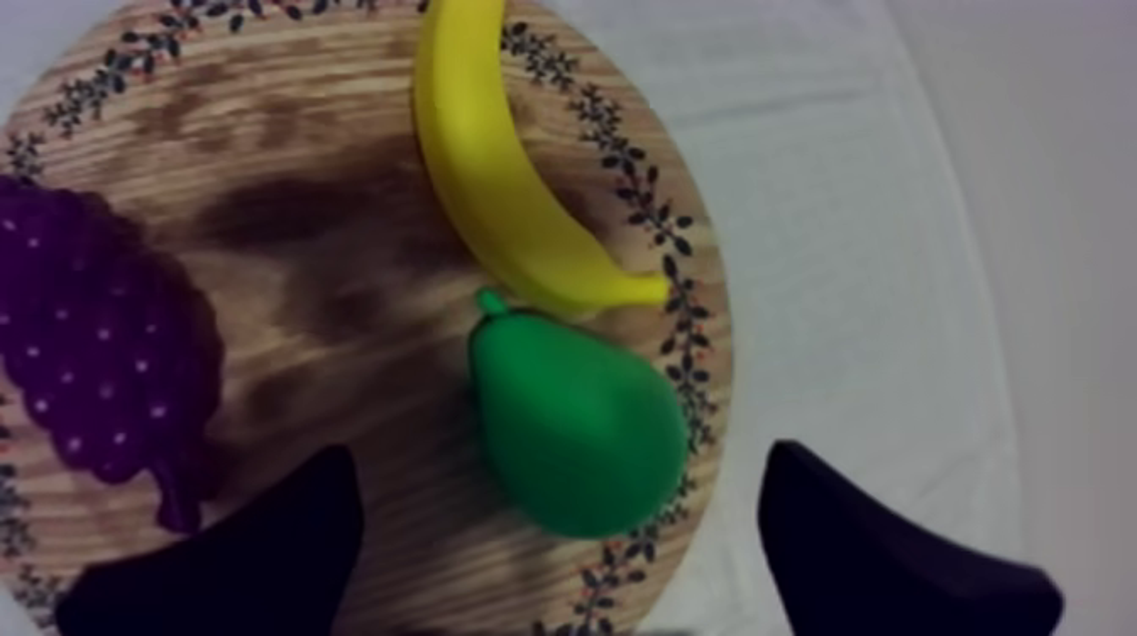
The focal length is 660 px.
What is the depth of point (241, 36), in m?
0.197
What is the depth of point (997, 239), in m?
0.339
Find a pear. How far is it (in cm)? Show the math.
Position in the image: (577, 405)
Edge pixels: (478, 393), (679, 479)
Size in the image = sqrt((679 - 478)**2 + (479 - 393)**2) = 219 px
Actual size ~ 6.5 cm
Distance from the camera = focal length * actual size / size in the image = 660 * 6.5 / 219 = 19.6 cm
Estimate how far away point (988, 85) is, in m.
0.316
